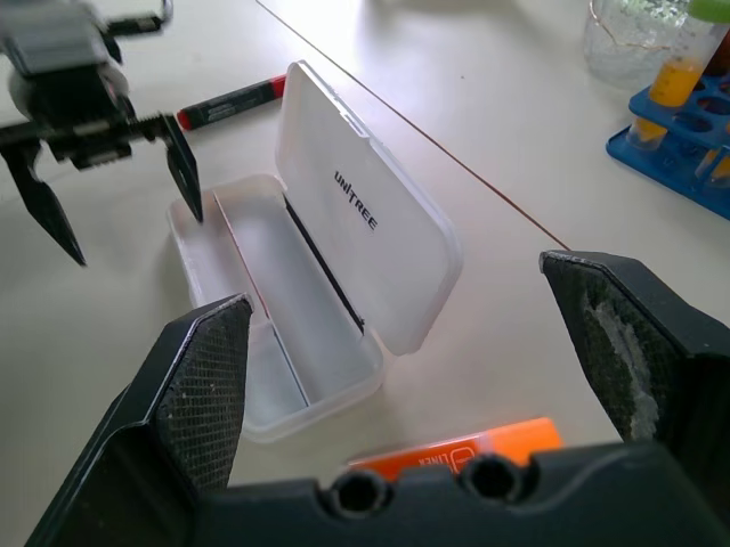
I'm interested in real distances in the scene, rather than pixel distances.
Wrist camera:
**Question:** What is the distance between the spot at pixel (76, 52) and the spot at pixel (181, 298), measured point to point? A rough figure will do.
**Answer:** 14 cm.

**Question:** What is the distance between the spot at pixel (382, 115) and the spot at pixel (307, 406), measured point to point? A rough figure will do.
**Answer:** 29 cm.

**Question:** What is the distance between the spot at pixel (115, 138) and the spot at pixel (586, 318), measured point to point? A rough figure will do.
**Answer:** 27 cm.

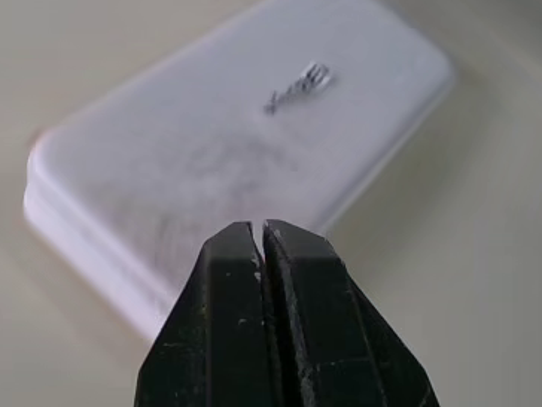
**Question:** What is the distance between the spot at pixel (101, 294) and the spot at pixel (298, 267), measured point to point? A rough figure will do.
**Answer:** 13 cm.

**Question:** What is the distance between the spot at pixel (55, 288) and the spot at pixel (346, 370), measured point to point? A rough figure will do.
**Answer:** 14 cm.

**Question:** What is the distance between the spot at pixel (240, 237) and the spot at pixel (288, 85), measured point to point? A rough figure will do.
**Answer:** 15 cm.

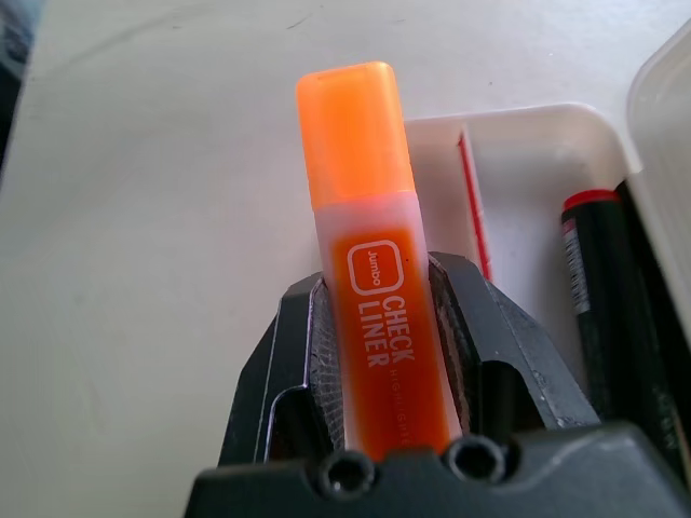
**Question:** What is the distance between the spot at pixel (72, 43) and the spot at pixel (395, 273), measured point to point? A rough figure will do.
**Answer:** 21 cm.

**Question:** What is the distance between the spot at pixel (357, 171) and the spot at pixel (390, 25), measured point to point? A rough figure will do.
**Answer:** 14 cm.

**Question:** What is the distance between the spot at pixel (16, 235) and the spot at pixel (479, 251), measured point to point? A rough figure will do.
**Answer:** 17 cm.

